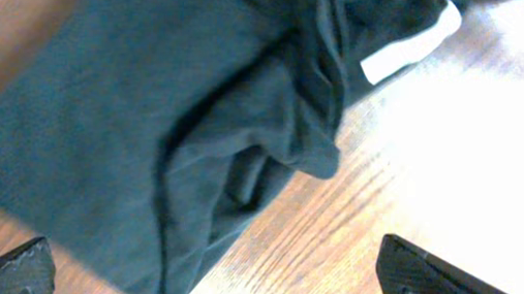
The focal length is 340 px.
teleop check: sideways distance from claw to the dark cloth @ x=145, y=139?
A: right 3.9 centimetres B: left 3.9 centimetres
B
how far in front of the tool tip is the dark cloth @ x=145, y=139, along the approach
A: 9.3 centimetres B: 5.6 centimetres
A
